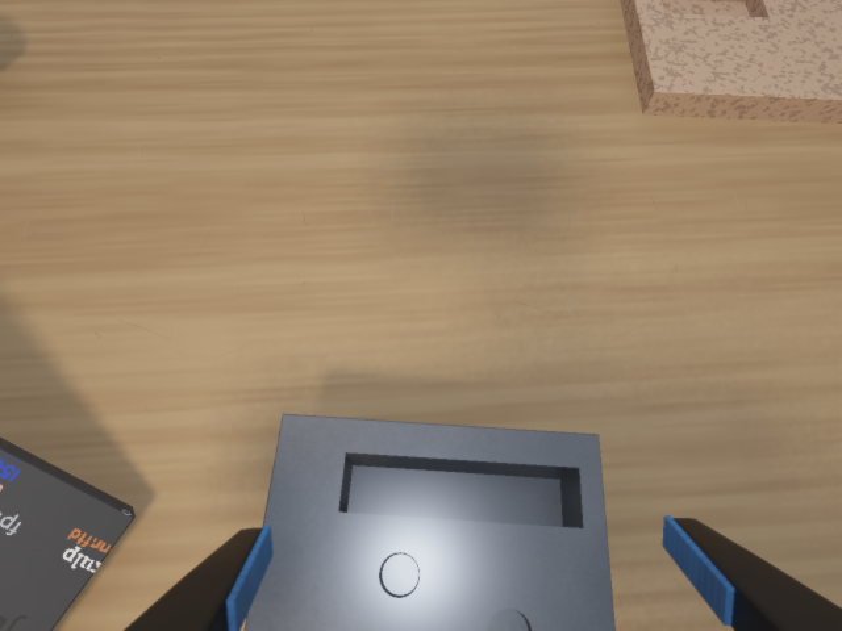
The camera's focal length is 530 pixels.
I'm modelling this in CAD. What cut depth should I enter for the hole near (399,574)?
0.017 m

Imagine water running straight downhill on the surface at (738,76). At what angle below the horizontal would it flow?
0°

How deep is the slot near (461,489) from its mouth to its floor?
0.020 m

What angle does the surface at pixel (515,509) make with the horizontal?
0°

